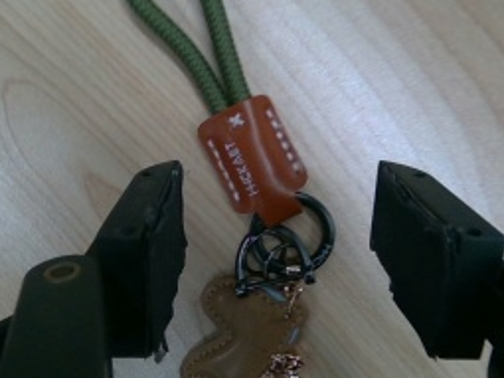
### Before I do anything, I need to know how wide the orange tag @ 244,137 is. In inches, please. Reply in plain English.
The orange tag @ 244,137 measures 1.0 in across.

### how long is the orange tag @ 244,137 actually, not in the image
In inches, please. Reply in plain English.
The maximum extent of the orange tag @ 244,137 is roughly 1.5 in.

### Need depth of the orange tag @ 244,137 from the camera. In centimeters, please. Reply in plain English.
The orange tag @ 244,137 appears at a camera distance of 13.3 cm.

